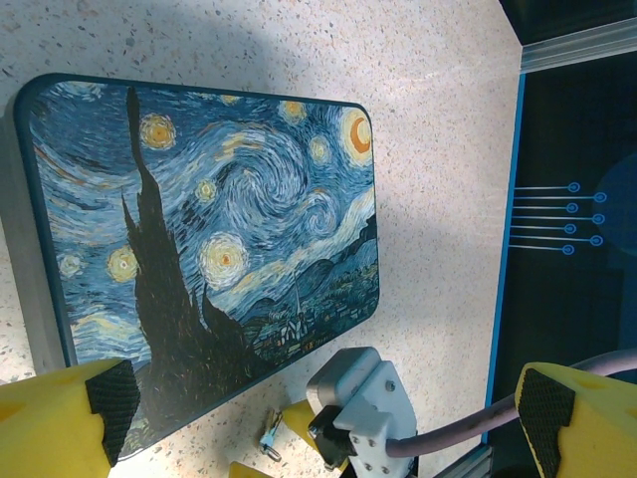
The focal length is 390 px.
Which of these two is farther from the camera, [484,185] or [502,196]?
[502,196]

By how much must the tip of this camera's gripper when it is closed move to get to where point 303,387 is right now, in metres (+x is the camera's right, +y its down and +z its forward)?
(-0.014, 0.086, 0.218)

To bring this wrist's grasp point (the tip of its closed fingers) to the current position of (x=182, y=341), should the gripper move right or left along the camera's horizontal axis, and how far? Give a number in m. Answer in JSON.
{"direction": "left", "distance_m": 0.053}

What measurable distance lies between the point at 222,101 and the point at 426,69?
35.1 centimetres

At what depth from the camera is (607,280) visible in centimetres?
62.5

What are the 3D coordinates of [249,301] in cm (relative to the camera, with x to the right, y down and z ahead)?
(-3.0, 2.7, 17.0)

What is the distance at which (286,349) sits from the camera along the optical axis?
18.9 cm

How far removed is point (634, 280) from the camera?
603 mm

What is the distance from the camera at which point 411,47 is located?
0.408 m

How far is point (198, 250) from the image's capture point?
0.493ft

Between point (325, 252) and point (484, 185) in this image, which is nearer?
point (325, 252)

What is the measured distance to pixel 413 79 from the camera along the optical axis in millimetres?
415

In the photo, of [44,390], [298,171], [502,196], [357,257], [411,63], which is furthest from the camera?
[502,196]

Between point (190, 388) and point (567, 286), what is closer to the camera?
point (190, 388)

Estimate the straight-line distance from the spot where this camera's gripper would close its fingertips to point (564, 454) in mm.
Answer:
51

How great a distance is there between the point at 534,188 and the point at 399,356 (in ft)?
1.594

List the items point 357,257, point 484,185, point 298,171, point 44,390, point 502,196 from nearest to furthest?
1. point 44,390
2. point 298,171
3. point 357,257
4. point 484,185
5. point 502,196

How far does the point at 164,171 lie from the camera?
0.138m

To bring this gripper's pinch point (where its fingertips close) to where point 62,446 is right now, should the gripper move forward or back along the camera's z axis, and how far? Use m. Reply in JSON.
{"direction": "back", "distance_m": 0.023}

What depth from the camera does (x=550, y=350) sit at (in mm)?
662

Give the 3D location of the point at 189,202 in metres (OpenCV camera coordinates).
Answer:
(-0.049, -0.014, 0.146)

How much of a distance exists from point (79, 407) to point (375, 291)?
19.0cm

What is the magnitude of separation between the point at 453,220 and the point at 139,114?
451mm

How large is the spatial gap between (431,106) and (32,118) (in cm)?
41.8

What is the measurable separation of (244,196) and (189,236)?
0.030 metres

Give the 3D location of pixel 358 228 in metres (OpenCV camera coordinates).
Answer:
(0.024, -0.006, 0.228)

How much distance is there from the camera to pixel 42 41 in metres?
0.170
